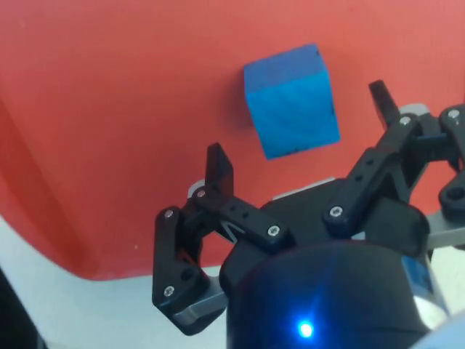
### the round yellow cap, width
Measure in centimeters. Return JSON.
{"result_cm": null}

